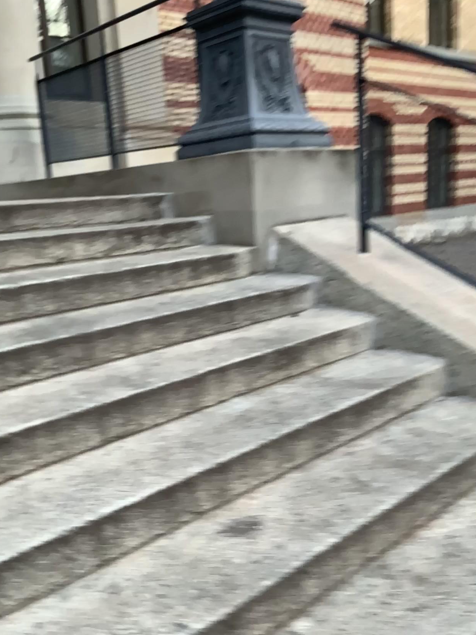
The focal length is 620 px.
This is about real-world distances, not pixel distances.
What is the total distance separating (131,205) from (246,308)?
965 millimetres

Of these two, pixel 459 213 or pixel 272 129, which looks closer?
pixel 459 213

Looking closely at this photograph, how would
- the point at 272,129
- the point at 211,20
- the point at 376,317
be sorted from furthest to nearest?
the point at 211,20 > the point at 272,129 > the point at 376,317

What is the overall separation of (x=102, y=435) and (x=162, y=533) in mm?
366

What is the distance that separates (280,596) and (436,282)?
1.76m

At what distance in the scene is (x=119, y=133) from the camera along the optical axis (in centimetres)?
435

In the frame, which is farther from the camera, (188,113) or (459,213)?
(188,113)

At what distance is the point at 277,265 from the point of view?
300 cm

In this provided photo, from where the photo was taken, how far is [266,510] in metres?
1.68

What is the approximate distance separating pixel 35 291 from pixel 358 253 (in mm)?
1538

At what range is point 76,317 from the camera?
217cm

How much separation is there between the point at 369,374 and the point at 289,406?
40 cm

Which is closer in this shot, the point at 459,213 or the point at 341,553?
the point at 341,553

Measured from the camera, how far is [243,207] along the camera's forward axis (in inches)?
119

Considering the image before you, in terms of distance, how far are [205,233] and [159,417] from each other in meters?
1.44

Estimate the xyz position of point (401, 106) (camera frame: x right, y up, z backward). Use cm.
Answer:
(73, 93, -275)

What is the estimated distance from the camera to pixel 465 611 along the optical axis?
147 cm

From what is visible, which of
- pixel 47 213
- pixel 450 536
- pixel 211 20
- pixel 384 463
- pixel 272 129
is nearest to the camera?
pixel 450 536

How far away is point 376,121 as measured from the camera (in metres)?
2.85

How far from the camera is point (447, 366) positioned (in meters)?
2.47

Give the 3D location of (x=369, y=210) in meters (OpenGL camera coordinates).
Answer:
(0.63, 0.51, -2.95)

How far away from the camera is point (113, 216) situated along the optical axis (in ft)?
9.92

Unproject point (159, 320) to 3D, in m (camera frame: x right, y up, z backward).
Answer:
(-0.31, -0.01, -2.43)
